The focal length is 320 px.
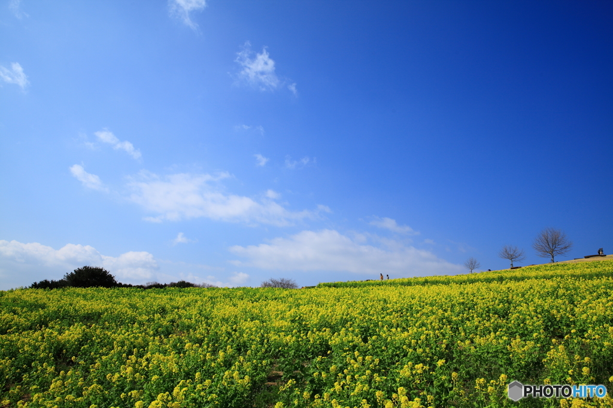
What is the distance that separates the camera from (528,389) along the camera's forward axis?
5605 mm

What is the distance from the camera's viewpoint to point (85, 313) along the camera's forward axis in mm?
12484

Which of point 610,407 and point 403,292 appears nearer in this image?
point 610,407

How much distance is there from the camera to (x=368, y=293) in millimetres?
16578

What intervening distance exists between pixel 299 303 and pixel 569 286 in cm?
1111

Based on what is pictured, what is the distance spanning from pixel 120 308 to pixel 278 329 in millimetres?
7875

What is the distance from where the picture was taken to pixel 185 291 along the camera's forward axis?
21953 millimetres

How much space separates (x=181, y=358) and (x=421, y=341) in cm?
533

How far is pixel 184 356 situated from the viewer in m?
7.57

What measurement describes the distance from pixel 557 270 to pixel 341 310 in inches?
760

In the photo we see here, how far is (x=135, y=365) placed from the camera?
6.90 meters

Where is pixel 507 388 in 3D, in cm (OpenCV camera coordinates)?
(341, 313, 542)

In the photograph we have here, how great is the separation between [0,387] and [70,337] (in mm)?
2498

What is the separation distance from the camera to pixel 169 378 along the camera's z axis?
608 centimetres

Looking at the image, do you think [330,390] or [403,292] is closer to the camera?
[330,390]

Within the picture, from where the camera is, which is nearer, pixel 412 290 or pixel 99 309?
pixel 99 309

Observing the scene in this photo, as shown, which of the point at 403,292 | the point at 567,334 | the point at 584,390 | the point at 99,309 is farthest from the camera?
the point at 403,292

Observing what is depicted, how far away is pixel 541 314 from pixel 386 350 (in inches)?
218

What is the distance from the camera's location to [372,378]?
596 centimetres

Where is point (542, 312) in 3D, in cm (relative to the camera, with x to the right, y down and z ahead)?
(698, 321, 946)

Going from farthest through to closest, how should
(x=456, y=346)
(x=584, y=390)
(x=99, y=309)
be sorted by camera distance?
(x=99, y=309) > (x=456, y=346) > (x=584, y=390)

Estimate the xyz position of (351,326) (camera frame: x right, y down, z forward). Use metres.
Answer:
(1.27, 3.47, 9.08)

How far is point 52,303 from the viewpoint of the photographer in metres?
14.0
